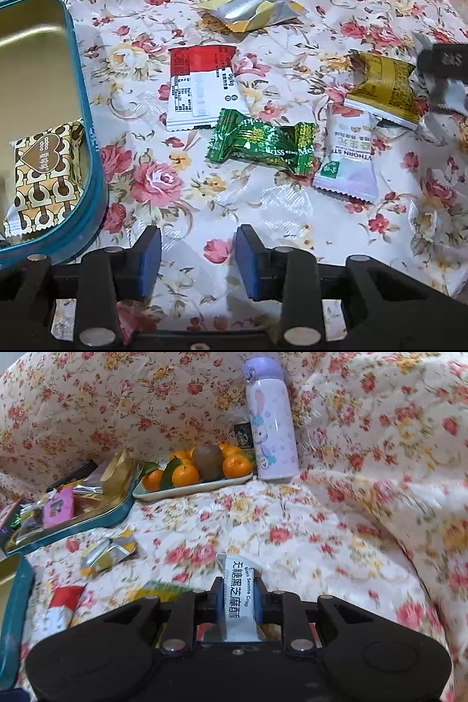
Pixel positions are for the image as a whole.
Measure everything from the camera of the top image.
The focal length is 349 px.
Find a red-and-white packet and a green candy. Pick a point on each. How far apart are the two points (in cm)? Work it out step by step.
Red-and-white packet: at (203, 88), depth ≈ 21.2 cm
Green candy: at (260, 141), depth ≈ 18.6 cm
Gap in the image plane ≈ 4.6 cm
Depth gap = 21.2 - 18.6 = 2.6 cm
Distance = sqrt(gap in the image plane^2 + depth gap^2) = sqrt(4.6^2 + 2.6^2) = 5.3 cm
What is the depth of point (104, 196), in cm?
16.7
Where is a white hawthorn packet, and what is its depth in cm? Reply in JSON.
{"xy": [350, 153], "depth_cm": 18.1}
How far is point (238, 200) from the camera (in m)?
0.180
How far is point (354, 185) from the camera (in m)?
0.174
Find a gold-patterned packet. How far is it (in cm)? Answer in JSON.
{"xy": [49, 185], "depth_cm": 16.2}
